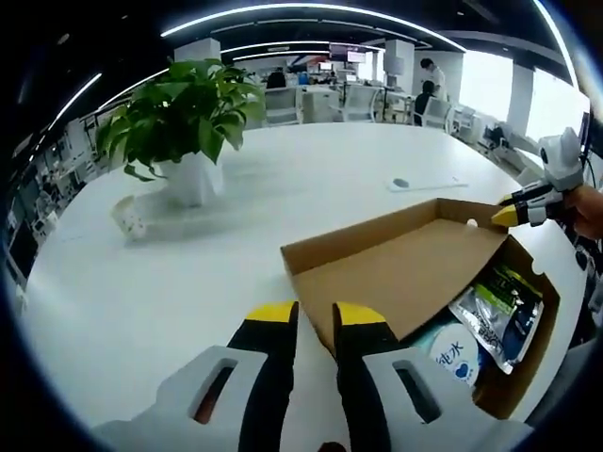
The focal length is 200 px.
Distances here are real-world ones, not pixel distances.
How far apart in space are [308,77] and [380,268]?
5.758 metres

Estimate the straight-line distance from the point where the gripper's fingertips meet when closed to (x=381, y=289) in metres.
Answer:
0.098

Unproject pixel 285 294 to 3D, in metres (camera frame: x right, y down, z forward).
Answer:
(-0.032, 0.097, 0.243)

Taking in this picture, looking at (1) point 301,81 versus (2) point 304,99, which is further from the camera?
(1) point 301,81

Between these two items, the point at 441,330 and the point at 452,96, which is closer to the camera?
the point at 441,330

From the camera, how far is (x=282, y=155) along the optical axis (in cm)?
57.2

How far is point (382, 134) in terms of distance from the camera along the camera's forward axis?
2.489 feet

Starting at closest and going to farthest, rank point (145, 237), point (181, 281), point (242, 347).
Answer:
point (242, 347) → point (181, 281) → point (145, 237)

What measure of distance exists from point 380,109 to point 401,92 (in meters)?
0.717

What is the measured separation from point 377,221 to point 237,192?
1.009ft

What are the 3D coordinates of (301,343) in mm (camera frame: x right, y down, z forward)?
(-10, 139, 192)

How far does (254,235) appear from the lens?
0.324m

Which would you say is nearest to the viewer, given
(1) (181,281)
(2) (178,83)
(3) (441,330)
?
(3) (441,330)

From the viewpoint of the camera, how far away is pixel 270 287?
0.250 metres

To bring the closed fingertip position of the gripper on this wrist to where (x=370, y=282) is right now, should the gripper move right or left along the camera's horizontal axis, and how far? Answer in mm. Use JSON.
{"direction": "right", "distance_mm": 68}

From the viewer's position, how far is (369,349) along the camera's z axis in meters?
0.064

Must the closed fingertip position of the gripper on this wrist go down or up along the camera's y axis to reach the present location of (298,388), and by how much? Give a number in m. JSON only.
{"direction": "down", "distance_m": 0.125}

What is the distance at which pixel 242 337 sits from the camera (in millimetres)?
71

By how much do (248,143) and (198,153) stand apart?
0.400 meters

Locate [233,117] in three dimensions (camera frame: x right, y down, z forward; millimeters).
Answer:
(-151, -198, 335)

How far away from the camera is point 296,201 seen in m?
0.394

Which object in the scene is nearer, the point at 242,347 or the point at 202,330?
the point at 242,347

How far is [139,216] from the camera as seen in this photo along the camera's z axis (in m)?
0.376

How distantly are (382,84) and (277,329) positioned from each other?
4138 mm

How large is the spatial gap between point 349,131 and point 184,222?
70.2cm

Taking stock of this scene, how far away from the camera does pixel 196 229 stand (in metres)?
0.337

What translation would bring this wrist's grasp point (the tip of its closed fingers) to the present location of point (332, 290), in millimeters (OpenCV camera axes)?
(26, 26, 79)
